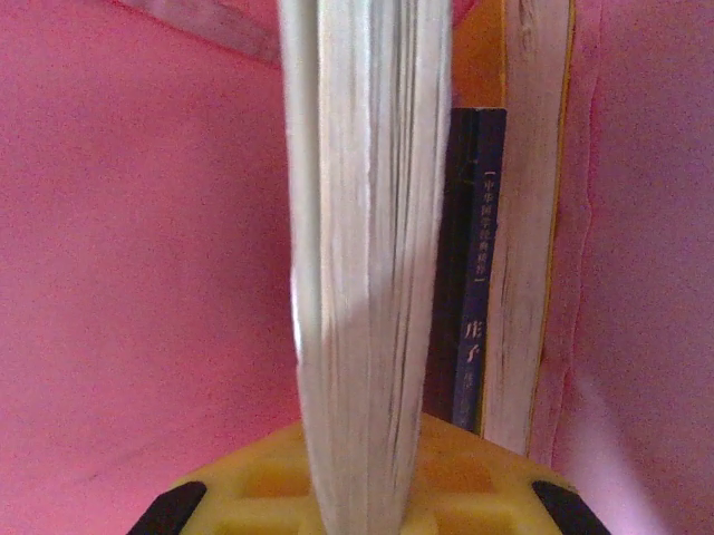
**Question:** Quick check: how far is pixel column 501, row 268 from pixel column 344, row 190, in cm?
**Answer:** Approx. 5.6 centimeters.

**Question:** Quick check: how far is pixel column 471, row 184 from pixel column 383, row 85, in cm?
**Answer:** Approx. 4.1 centimeters.

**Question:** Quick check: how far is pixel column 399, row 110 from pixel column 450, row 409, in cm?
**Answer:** Approx. 7.0 centimeters.

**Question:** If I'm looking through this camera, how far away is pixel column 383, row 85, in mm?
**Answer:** Approx. 51 millimeters.

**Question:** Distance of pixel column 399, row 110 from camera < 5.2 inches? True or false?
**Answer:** True.

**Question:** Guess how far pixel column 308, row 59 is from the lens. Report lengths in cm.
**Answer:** Approx. 5.0 centimeters.

